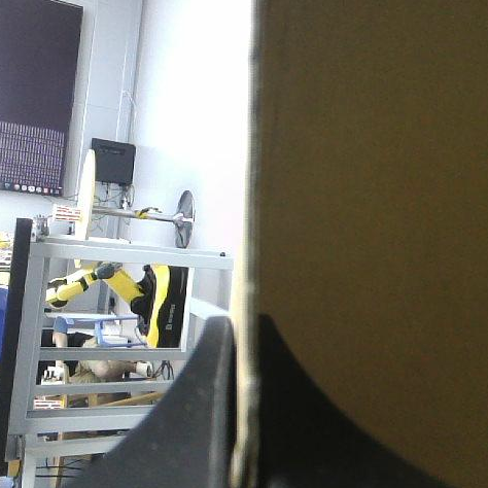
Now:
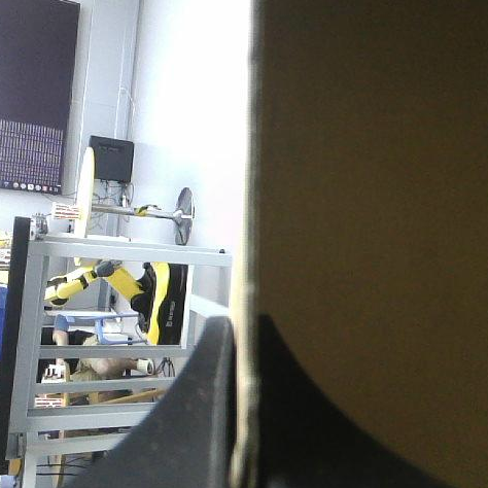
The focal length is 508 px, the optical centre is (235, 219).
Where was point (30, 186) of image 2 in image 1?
[31, 188]
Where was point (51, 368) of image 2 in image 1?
[51, 370]
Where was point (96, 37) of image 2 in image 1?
[98, 40]
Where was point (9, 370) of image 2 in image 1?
[9, 371]
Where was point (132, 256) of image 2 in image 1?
[132, 259]
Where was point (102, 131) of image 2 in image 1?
[104, 133]
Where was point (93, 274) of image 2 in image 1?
[93, 276]
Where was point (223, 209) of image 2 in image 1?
[224, 212]
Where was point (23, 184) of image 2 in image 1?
[24, 186]
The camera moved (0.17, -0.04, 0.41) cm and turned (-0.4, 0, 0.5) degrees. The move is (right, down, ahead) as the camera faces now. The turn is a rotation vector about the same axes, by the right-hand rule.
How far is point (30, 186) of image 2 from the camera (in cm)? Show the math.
In image 1: (31, 188)
Lens distortion: small
Without the rotation = (31, 188) rotated by (0.4, 0, -0.5) degrees = (31, 186)
Parallax in x = 31 − 30 = 1 px, too small to triangulate
Depth ≈ 518.9 cm
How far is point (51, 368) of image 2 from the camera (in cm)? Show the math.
In image 1: (51, 370)
Lens distortion: small
Without the rotation = (51, 370) rotated by (0.4, 0, -0.5) degrees = (53, 368)
Parallax in x = 53 − 51 = 2 px, too small to triangulate
Depth ≈ 418.7 cm
